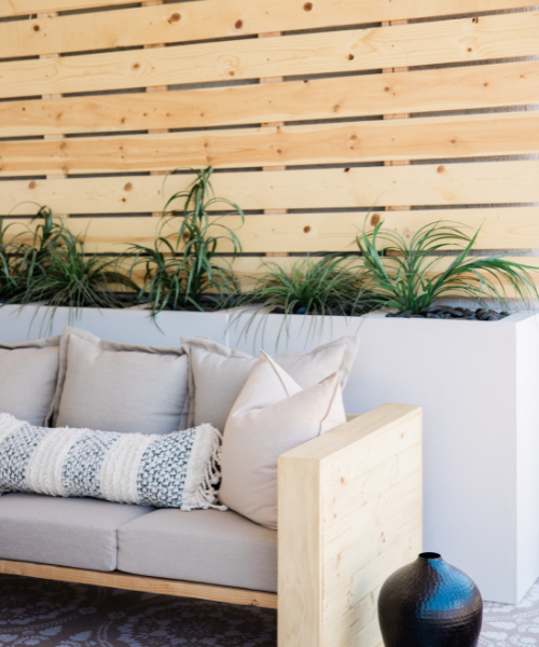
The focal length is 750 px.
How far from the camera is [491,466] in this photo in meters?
2.69

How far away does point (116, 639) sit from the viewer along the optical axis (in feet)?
7.85

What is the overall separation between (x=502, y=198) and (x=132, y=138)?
5.69ft

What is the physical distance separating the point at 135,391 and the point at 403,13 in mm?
1870

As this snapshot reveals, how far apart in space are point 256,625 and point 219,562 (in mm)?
510

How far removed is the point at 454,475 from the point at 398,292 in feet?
2.41

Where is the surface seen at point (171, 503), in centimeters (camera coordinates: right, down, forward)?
(-31, 57, 237)

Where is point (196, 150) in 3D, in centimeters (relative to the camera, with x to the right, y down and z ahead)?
(-34, -80, 346)

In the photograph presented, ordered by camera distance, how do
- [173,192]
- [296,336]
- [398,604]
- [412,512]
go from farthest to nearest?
[173,192]
[296,336]
[412,512]
[398,604]

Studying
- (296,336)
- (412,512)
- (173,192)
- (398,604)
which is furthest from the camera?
(173,192)

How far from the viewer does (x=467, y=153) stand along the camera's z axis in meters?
3.03

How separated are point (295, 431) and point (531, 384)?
1109 mm

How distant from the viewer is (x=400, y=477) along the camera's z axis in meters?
2.40

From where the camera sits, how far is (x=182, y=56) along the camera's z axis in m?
3.44

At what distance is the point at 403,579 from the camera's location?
1999 millimetres

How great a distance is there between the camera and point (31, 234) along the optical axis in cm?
387

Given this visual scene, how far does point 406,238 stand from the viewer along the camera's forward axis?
3166 millimetres

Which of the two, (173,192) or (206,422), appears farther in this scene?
(173,192)

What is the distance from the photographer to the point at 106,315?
3.30 m

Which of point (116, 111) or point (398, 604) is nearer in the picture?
point (398, 604)

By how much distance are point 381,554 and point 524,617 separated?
687 mm

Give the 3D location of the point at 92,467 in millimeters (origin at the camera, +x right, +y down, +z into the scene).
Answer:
(-576, 467, 2432)

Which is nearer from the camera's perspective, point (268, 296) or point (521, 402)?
point (521, 402)
